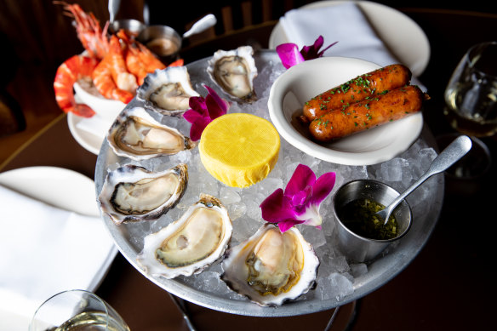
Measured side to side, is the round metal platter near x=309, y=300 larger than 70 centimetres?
nope
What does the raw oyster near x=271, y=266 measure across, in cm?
about 7.6 centimetres
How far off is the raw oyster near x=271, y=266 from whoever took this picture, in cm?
about 56.2 centimetres
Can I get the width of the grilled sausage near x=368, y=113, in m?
about 0.028 metres
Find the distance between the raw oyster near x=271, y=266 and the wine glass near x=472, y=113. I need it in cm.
about 39.6 centimetres
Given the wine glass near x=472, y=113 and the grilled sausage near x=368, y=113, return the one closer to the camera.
the grilled sausage
